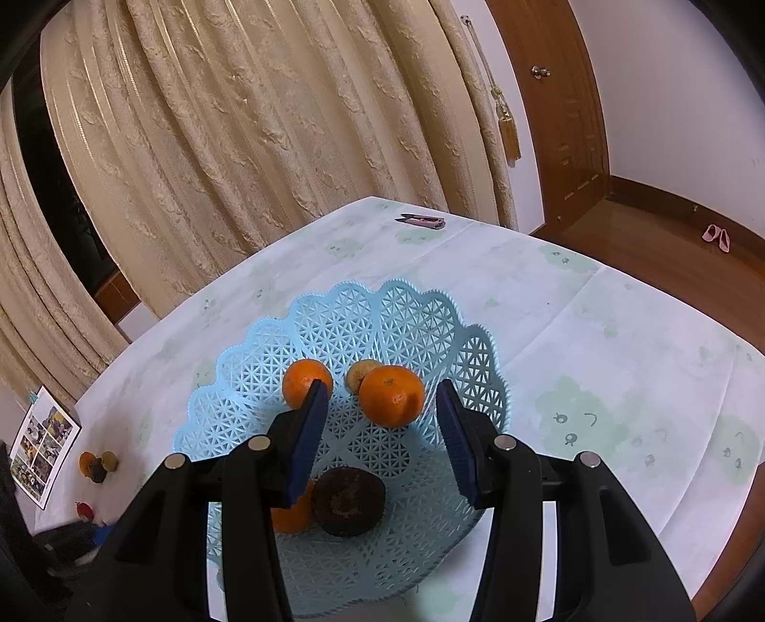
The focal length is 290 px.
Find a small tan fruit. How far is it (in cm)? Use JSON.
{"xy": [357, 372], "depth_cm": 19.3}
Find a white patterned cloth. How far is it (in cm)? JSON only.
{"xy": [612, 368], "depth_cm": 14.3}
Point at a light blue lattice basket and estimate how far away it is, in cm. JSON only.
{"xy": [397, 325], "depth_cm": 20.6}
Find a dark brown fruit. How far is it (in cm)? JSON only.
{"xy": [349, 497], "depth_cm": 12.8}
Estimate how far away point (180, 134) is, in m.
0.509
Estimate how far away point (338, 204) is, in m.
0.819
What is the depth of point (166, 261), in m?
0.620
